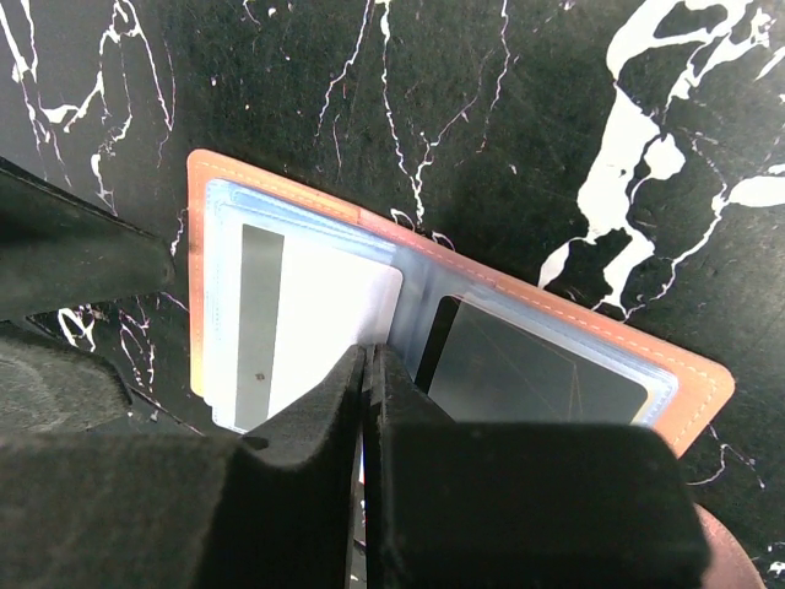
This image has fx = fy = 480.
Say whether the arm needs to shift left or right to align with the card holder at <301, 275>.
left
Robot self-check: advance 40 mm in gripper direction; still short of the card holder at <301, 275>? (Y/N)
N
